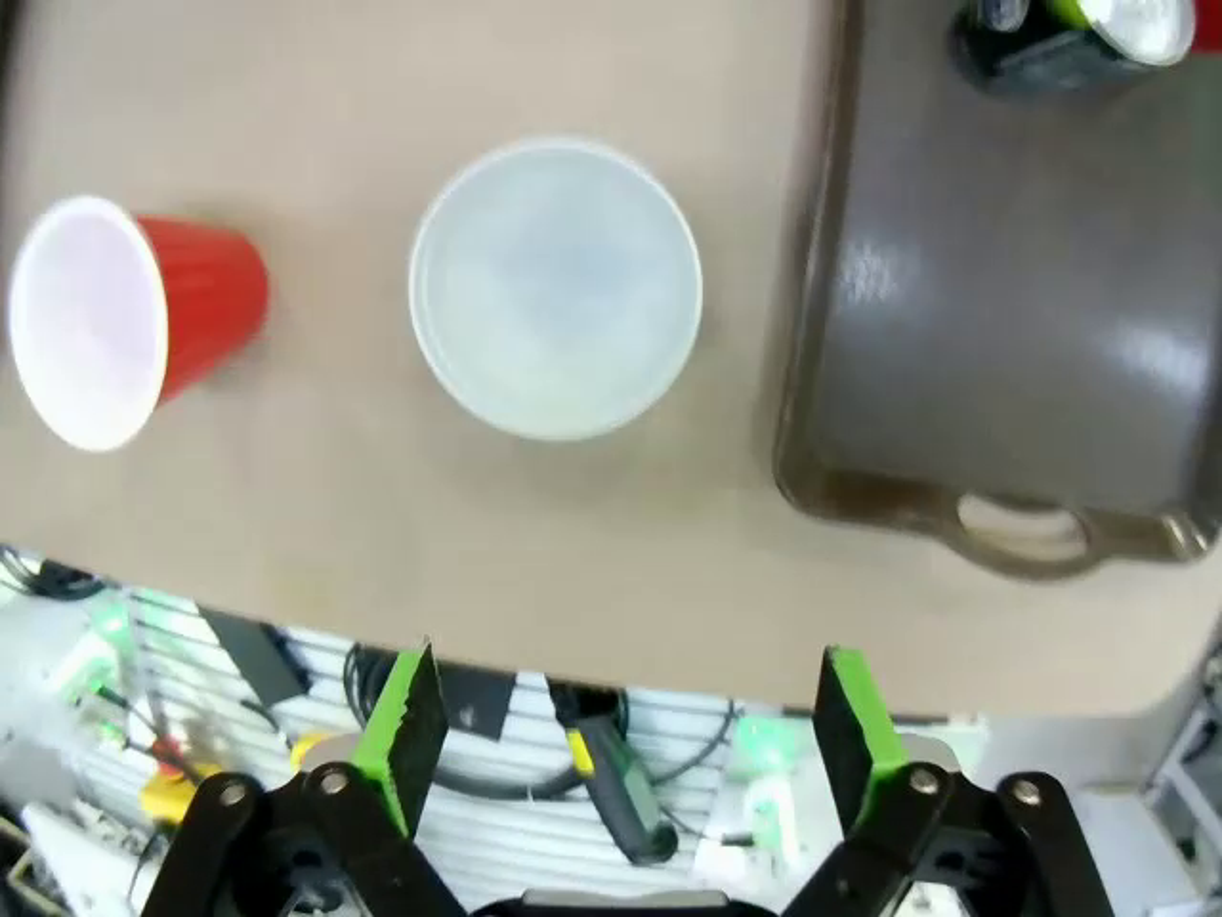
How much jaw opening does the bowl near [556, 287] require?
4.5 inches
What's the spatial distance between the cup near [125, 316] and the tray near [993, 327]?
14.7 inches
